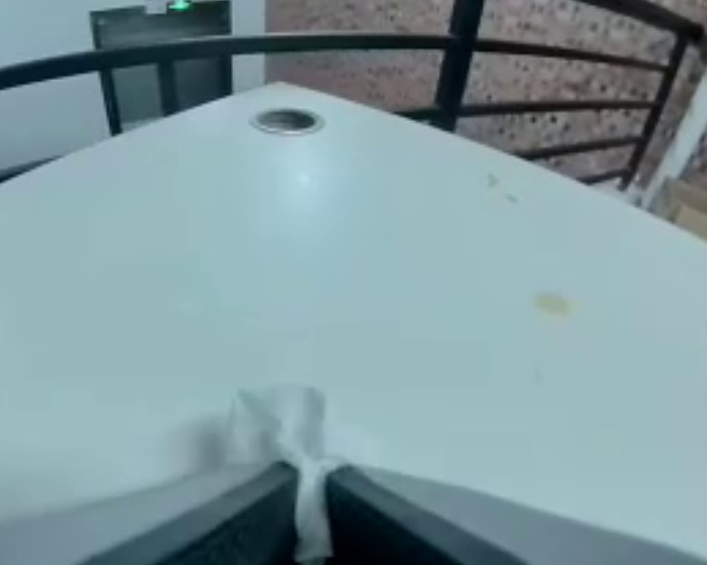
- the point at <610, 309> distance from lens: 8.4 inches
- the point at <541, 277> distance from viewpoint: 9.0 inches
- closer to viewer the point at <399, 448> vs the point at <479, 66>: the point at <399, 448>
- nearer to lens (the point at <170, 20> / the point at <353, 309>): the point at <353, 309>
